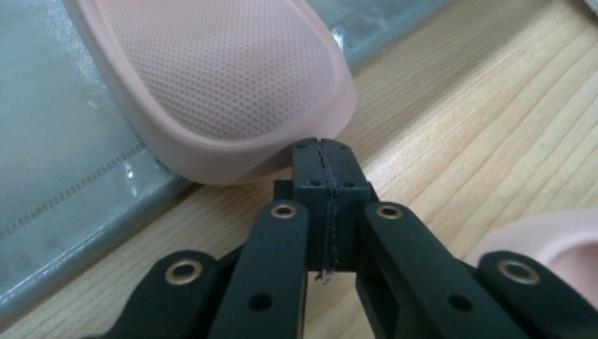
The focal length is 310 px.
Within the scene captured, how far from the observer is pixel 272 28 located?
0.351 ft

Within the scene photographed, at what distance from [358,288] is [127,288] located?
0.288 feet

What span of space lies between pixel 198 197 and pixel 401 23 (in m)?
0.14

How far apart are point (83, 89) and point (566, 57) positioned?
10.42 inches

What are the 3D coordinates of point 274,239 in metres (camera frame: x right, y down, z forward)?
(-0.005, 0.015, 0.066)

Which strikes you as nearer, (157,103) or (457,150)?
(157,103)

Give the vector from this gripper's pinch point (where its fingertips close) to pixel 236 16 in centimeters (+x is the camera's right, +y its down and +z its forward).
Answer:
(-2.7, -5.1, 0.2)

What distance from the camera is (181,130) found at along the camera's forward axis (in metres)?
0.09

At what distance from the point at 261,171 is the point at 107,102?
92mm

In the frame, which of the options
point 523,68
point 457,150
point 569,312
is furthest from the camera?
point 523,68

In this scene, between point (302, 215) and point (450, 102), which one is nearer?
point (302, 215)

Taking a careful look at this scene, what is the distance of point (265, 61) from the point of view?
9.9 cm

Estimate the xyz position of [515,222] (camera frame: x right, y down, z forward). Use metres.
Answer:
(0.097, 0.024, 0.136)

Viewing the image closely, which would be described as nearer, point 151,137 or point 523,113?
point 151,137

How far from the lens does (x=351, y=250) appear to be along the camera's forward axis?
0.08 metres

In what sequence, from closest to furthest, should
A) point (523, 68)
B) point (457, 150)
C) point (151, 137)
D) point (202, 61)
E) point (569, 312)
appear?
point (569, 312), point (202, 61), point (151, 137), point (457, 150), point (523, 68)

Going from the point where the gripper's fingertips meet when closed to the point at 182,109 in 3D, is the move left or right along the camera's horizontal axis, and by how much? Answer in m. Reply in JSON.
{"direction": "left", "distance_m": 0.040}

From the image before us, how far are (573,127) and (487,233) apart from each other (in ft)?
0.28

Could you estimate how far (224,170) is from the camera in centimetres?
9.9

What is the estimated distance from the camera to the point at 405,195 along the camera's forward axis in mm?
138

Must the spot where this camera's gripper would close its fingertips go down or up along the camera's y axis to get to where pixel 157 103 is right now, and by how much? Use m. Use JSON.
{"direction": "up", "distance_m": 0.018}

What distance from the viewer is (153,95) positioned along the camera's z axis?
108mm

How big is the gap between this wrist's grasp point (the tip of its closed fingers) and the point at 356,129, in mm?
51

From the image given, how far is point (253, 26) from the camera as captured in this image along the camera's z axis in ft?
0.35

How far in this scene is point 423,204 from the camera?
0.14m

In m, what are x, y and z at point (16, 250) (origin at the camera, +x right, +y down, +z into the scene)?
(-0.107, 0.031, 0.115)

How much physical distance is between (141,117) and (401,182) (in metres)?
0.11
